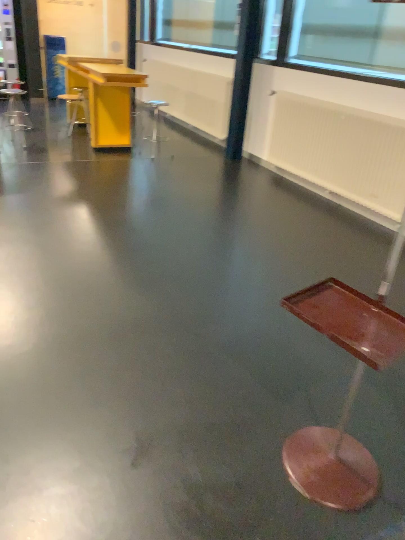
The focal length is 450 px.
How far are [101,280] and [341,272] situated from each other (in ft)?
5.11

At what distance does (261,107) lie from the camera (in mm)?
4992

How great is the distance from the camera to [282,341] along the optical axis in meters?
2.26

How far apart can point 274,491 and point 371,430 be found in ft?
1.70

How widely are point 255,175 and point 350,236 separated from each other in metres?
1.63

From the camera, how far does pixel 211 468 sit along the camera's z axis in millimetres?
1561

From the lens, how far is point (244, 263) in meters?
2.98

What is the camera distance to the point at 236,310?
8.11 feet

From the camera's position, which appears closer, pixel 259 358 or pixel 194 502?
pixel 194 502

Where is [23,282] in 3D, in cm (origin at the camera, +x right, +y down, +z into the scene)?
(-102, 11, 256)

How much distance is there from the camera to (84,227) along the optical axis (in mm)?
3307

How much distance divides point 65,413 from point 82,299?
831mm

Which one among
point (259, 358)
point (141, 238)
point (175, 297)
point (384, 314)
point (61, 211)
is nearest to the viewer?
point (384, 314)

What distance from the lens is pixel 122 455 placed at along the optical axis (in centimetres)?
158

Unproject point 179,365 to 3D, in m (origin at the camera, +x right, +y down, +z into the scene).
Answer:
(-0.10, 0.46, 2.03)

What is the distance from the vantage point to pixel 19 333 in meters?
2.15

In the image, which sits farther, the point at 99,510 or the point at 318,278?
the point at 318,278

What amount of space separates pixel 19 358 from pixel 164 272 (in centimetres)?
106

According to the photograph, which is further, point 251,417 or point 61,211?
point 61,211

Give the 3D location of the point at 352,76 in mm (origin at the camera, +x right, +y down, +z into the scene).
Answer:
(1336, -1669, 3975)

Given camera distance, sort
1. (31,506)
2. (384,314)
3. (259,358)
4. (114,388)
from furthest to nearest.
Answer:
(259,358) > (114,388) > (31,506) > (384,314)

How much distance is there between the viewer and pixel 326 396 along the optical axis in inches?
76.1

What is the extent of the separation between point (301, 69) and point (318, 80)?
0.25 m
